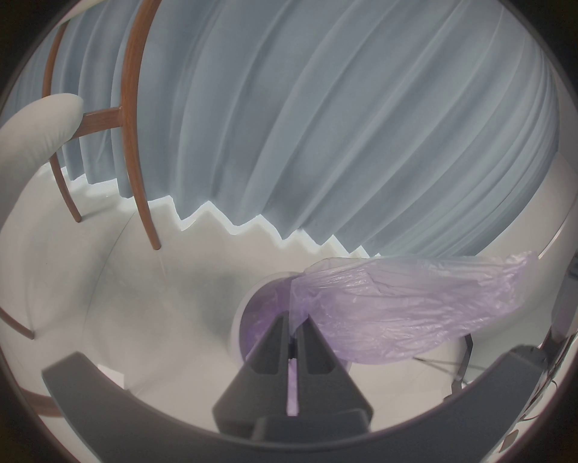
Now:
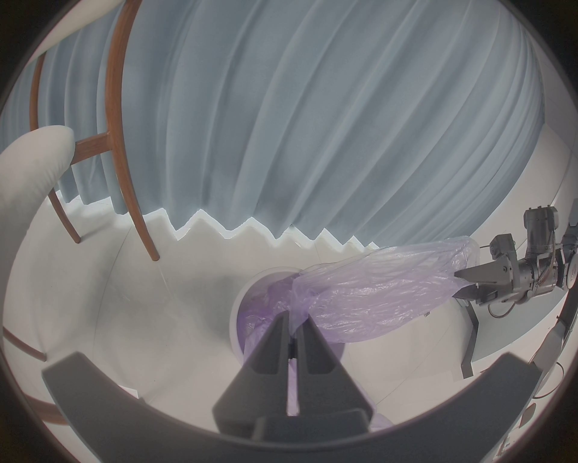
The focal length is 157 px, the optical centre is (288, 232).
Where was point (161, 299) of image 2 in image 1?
[158, 290]
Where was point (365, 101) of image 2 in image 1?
[390, 109]
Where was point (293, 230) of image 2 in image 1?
[300, 232]
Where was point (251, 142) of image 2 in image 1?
[271, 137]
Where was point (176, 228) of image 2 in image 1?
[181, 218]
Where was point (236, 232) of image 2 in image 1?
[243, 228]
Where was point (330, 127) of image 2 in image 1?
[353, 131]
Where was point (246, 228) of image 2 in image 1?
[253, 225]
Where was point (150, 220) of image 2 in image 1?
[155, 207]
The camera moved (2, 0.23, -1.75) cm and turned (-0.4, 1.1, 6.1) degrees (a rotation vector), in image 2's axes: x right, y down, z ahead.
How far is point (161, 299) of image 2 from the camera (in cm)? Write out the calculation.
Match in image 1: (158, 290)
Lens distortion: too large to triangulate
Depth ≈ 34.5 cm
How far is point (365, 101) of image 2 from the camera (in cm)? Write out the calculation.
Match in image 1: (390, 109)
Lens distortion: too large to triangulate
Depth ≈ 35.1 cm
